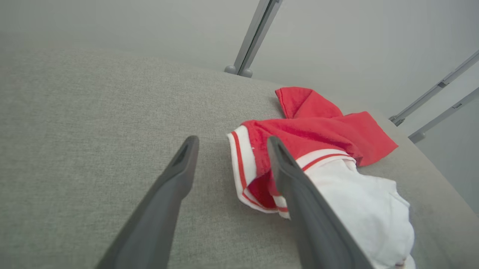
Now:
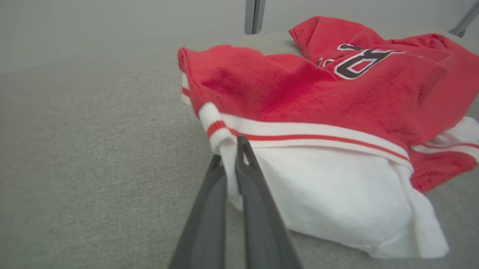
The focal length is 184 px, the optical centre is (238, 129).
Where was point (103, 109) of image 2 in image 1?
[81, 117]
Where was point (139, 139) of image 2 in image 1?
[113, 164]
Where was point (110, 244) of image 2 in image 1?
out of view
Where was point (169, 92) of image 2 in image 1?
[155, 119]
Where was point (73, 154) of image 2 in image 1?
[35, 162]
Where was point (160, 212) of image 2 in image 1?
hidden
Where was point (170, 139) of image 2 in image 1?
[146, 171]
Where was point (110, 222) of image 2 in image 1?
[64, 251]
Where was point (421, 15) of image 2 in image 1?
[374, 99]
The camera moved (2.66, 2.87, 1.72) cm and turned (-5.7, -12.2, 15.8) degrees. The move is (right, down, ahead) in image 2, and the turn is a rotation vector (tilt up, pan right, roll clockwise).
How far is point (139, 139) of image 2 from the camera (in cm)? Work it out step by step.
Same point in image 1: (113, 164)
Lens distortion: small
Corrected for the turn = (113, 164) rotated by (5.7, 12.2, -15.8) degrees = (175, 167)
Disparity in x = 175 - 139 = 36 px
Pixels from centre = 175 - 238 = -63 px
Depth = (focal length · move right - pixels from centre · move ahead) / disparity = (184 · 2.66 - (-63) · 1.72) / 36 = (489.44 - (-108.36)) / 36 = 597.8 / 36 = 16.6 cm
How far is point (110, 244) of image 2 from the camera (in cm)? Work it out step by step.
Same point in image 1: out of view, so can't triangulate
Depth by eye ≈ 11.9 cm
